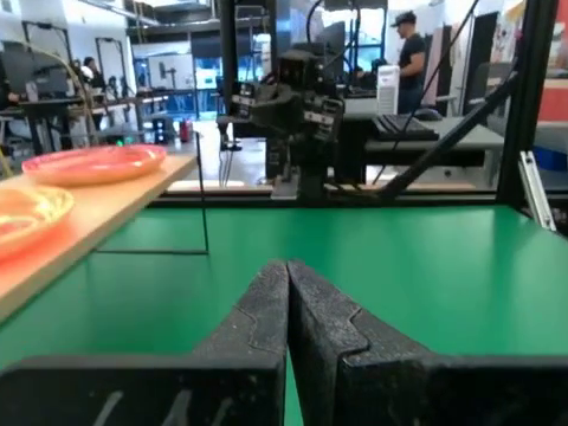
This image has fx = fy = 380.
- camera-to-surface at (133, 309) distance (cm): 43.8
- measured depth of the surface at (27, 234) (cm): 22.4
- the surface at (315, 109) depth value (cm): 57.4
